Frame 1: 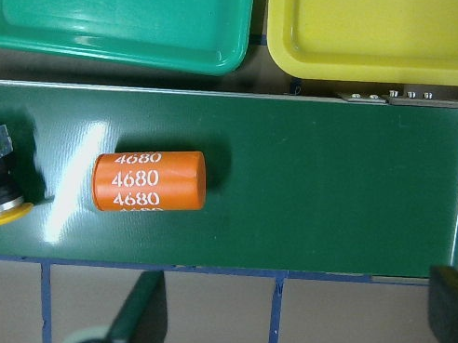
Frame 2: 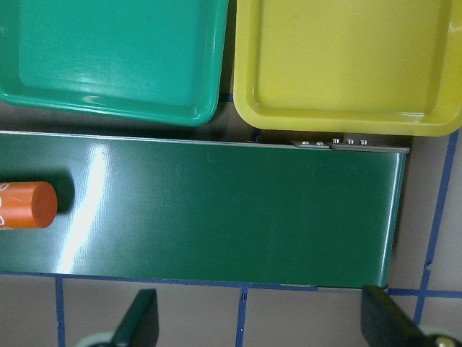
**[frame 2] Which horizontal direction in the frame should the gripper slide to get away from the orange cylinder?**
right

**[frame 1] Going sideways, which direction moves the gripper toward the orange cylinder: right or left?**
left

